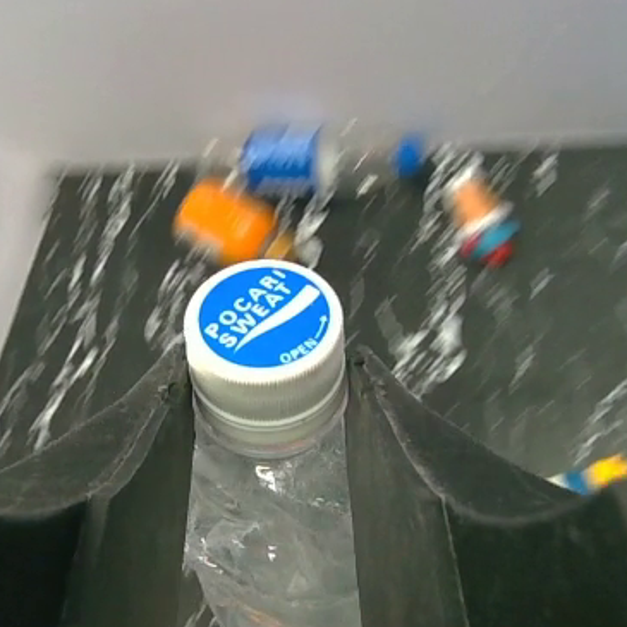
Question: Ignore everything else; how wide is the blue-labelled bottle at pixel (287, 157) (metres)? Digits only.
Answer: 0.070

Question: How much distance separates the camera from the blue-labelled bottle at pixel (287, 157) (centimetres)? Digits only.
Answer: 64.2

